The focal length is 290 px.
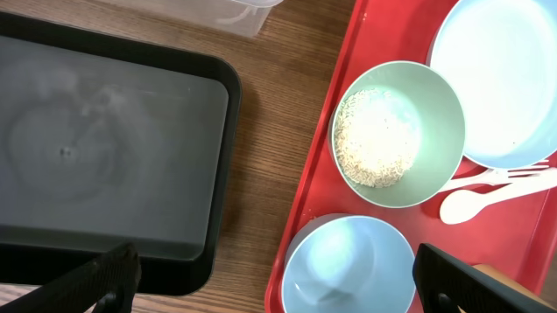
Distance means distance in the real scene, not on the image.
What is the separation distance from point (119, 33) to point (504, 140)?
38.7 cm

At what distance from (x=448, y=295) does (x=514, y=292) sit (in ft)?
0.056

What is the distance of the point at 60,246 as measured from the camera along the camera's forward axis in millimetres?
240

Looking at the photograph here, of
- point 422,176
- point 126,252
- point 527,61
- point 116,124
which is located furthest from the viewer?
point 527,61

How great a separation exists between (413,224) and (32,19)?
14.12 inches

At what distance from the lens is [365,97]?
10.49 inches

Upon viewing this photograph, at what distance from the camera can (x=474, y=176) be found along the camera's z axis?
0.295m

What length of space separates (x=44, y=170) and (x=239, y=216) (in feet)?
0.546

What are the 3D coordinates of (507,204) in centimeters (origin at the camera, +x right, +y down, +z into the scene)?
(25.2, 5.3, 30.9)

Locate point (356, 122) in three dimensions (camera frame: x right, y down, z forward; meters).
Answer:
(0.073, -0.031, 0.265)

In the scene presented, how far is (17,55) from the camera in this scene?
0.221 metres

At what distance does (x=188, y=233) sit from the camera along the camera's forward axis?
0.839 feet

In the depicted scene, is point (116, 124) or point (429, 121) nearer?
point (116, 124)

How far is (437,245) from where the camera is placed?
300 millimetres

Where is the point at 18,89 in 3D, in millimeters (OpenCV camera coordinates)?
(-206, -53, 224)

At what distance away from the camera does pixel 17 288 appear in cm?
24.1

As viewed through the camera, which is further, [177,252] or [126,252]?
[177,252]

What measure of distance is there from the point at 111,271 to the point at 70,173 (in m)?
0.202

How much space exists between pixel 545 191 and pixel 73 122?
48.1 centimetres

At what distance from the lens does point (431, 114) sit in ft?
0.855

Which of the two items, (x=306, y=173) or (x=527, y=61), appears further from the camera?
(x=527, y=61)

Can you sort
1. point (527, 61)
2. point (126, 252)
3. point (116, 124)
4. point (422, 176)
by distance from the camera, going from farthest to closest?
1. point (527, 61)
2. point (422, 176)
3. point (116, 124)
4. point (126, 252)

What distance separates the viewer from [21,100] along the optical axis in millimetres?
225
